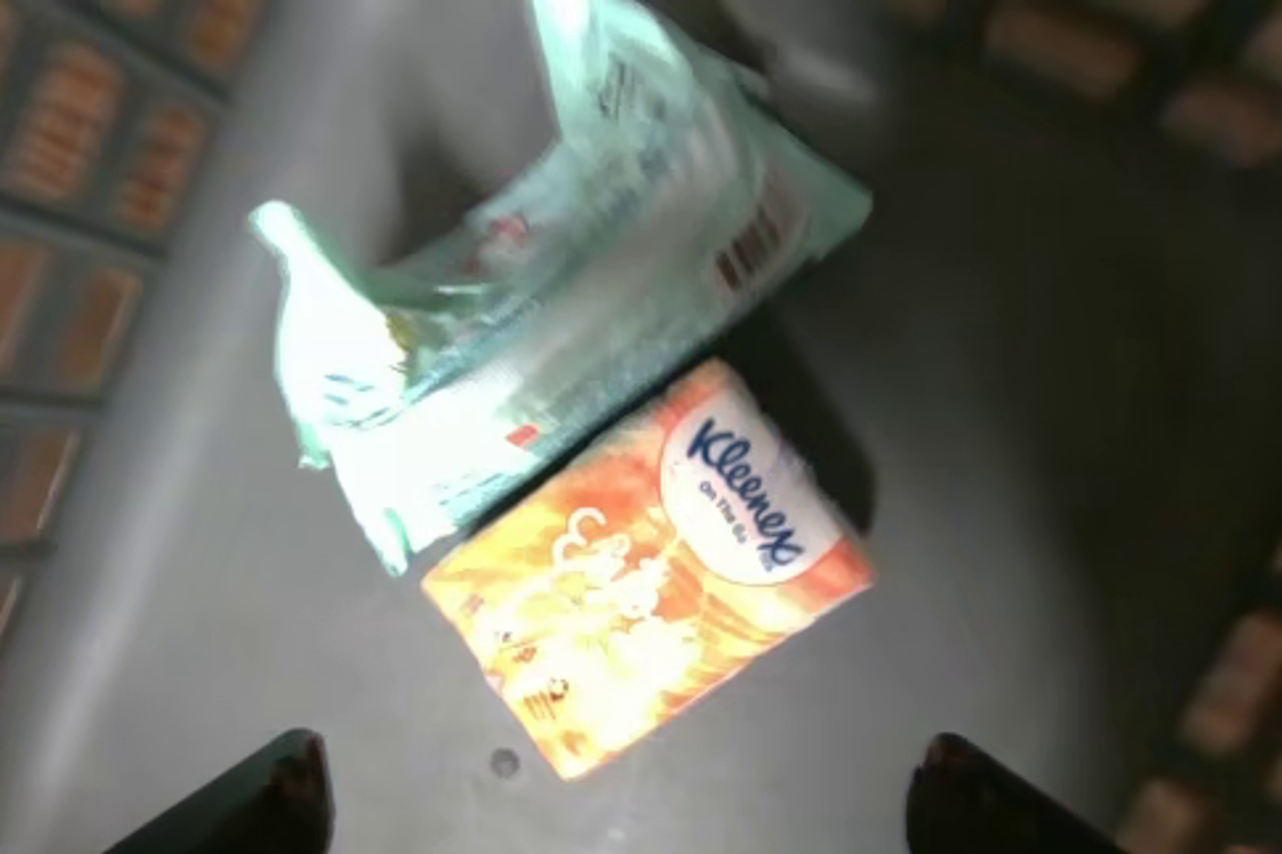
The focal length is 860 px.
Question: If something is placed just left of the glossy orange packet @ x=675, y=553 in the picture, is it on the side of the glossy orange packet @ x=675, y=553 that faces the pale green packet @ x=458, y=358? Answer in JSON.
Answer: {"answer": "yes"}

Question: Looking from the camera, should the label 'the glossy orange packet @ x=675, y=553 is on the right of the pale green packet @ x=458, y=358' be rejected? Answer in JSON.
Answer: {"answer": "no"}

